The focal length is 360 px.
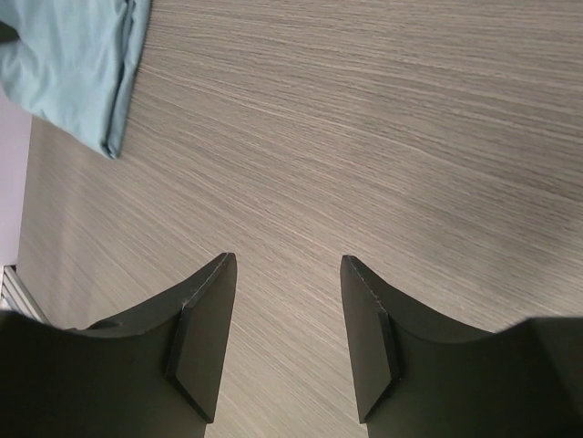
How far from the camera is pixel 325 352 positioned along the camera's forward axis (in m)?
0.30

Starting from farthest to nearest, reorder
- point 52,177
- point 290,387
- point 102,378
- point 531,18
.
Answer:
point 52,177 > point 290,387 > point 531,18 > point 102,378

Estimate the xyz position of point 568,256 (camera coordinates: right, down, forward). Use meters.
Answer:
(0.158, 0.022, 0.202)

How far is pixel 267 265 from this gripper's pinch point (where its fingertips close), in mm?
190

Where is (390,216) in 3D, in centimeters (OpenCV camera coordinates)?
(7.2, -0.1, 26.3)

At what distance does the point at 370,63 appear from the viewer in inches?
10.50

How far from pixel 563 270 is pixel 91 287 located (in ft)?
1.94

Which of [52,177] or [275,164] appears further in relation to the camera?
[52,177]

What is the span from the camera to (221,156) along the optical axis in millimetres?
365

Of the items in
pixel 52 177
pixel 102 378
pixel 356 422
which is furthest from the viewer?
pixel 52 177

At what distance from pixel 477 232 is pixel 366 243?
0.08 metres

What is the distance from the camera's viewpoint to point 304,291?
1.024 ft

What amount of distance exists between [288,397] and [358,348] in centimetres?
25.6

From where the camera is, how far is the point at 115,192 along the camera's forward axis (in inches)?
19.46

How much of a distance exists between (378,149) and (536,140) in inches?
3.88

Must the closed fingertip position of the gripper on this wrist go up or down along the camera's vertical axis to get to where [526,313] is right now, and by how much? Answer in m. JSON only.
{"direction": "down", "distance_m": 0.040}

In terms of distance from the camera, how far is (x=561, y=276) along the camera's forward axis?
20.4 centimetres

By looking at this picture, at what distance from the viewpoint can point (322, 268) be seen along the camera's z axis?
0.30 m

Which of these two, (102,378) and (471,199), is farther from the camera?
(471,199)

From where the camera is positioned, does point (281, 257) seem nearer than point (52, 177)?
Yes

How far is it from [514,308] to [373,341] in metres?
0.18

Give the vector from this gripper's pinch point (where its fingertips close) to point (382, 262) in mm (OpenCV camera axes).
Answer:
(70, 15, 120)

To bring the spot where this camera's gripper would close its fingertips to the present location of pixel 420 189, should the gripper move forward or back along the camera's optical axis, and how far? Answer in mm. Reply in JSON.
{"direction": "forward", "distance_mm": 101}

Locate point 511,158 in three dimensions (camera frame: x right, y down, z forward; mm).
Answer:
(134, -37, 217)

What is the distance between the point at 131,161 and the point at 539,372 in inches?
19.64

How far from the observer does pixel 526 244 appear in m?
0.21

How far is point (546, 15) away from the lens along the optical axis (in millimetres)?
203
